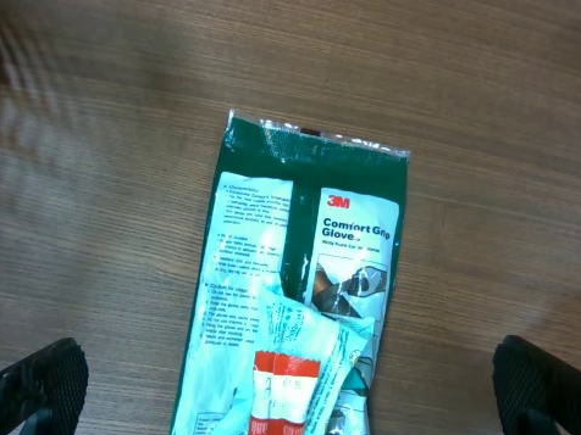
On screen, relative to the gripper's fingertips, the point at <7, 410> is lower.
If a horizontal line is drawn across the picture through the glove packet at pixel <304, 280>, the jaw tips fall below it.
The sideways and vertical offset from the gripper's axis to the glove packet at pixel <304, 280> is 0.2 inches right and 3.1 inches down.
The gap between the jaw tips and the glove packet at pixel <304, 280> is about 6.7 inches.
